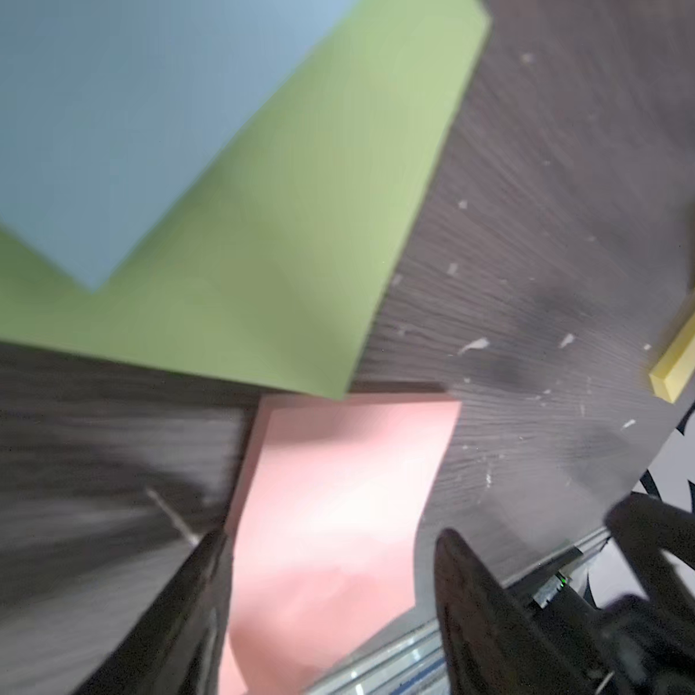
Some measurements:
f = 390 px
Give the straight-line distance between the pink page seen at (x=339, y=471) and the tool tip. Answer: Around 0.020 meters
